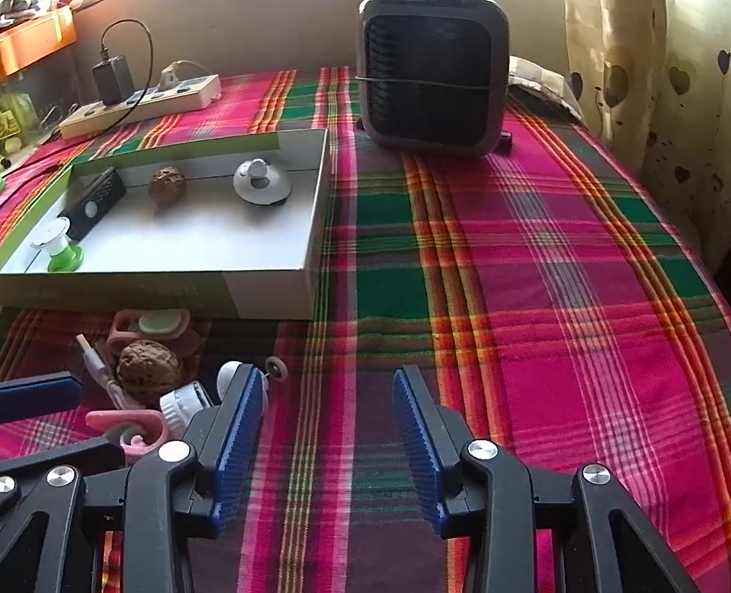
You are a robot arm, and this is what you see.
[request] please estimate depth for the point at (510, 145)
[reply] Approximately 30.4 cm
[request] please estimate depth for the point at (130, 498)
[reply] Approximately 5.8 cm
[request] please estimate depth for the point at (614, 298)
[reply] Approximately 19.4 cm
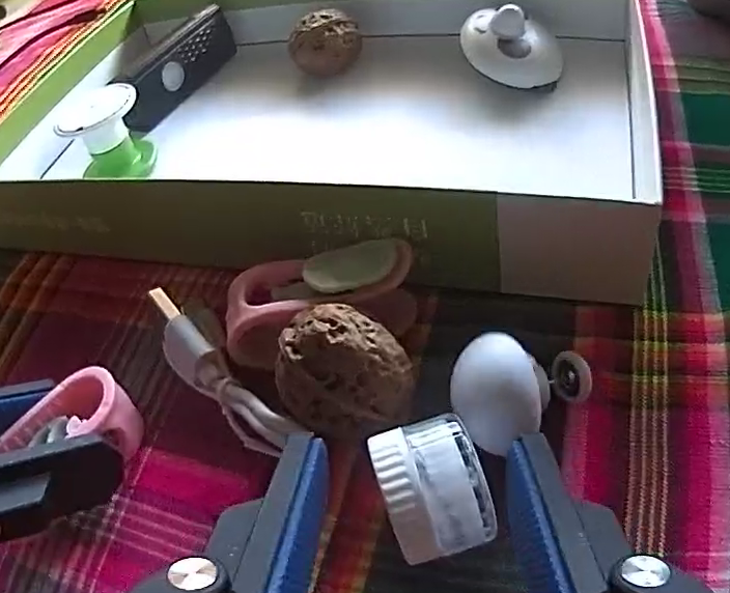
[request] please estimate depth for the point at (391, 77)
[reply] Approximately 24.2 cm
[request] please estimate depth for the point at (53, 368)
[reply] Approximately 17.7 cm
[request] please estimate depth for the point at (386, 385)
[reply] Approximately 13.0 cm
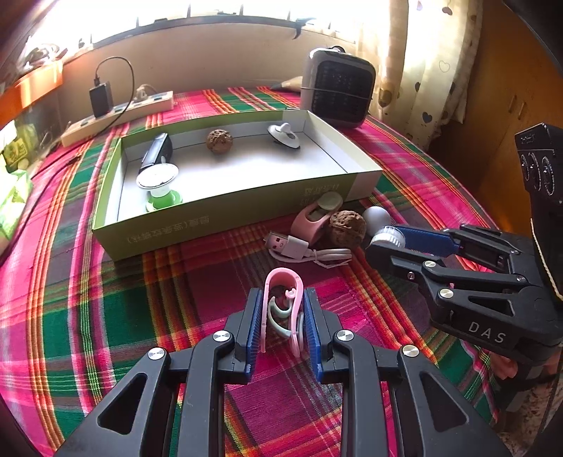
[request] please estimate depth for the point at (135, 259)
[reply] Approximately 12.7 cm
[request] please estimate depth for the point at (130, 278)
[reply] Approximately 11.8 cm
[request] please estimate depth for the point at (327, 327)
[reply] Approximately 8.4 cm
